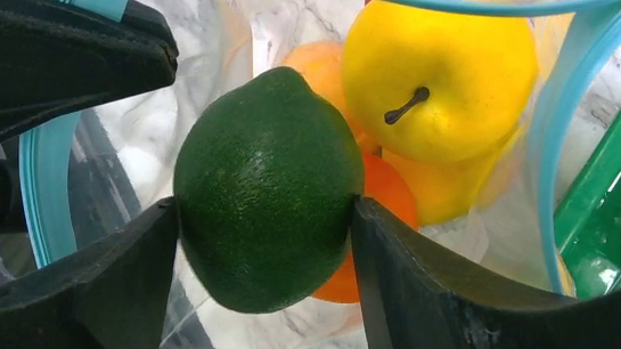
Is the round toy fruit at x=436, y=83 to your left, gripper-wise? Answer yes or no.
No
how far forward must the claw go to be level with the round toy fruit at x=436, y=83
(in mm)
42 mm
